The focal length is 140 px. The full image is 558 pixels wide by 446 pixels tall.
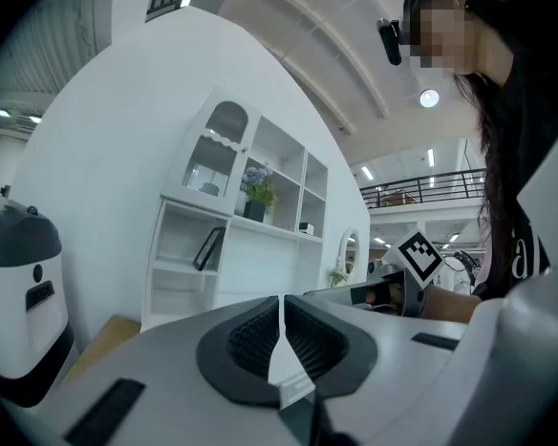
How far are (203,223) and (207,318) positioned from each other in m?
0.798

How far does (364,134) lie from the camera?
4627 millimetres

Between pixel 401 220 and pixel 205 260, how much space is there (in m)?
4.568

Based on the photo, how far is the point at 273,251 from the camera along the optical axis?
3.477 feet

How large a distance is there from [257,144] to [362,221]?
6.809ft

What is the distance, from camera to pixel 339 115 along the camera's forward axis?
14.109 feet

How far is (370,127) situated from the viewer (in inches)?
176.62

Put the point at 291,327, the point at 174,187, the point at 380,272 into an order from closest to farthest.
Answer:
the point at 291,327 < the point at 380,272 < the point at 174,187

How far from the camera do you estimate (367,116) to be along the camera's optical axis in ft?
13.495

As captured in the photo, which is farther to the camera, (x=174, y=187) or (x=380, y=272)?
(x=174, y=187)

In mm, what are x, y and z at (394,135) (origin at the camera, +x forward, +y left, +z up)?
(3936, -4124, 3205)

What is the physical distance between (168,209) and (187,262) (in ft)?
0.906

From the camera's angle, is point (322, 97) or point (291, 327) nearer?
point (291, 327)

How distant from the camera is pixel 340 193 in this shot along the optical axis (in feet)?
5.878

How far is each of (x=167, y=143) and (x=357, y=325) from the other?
40.67 inches

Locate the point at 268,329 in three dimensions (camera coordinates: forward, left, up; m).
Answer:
(0.086, 0.007, -0.075)

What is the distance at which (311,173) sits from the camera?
1232 millimetres

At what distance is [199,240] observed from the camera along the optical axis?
74.0 cm

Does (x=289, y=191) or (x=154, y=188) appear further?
(x=289, y=191)

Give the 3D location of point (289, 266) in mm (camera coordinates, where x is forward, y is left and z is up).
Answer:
(1148, -91, -362)

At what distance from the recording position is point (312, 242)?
1005 millimetres

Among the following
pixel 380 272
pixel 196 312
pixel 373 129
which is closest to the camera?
pixel 380 272

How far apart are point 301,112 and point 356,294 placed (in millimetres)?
1920
